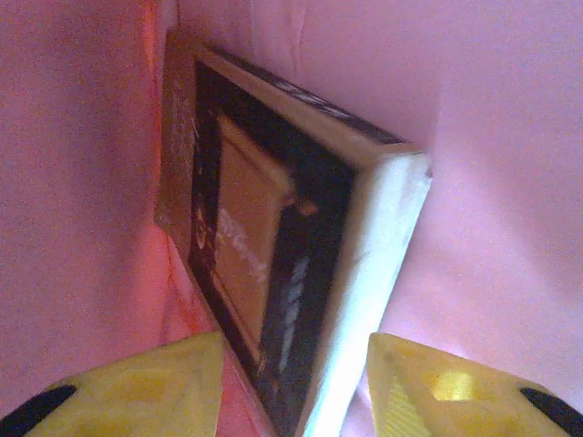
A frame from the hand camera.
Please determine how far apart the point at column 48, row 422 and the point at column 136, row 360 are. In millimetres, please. It's about 20 mm.
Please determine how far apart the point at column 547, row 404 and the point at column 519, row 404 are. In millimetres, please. It's about 5 mm.
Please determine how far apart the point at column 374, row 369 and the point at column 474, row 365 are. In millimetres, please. It's about 22 mm.
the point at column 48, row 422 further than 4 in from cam no
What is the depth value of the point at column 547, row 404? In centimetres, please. About 5.9 cm from the camera.
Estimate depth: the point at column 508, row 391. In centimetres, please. Roughly 6.3 cm from the viewpoint.
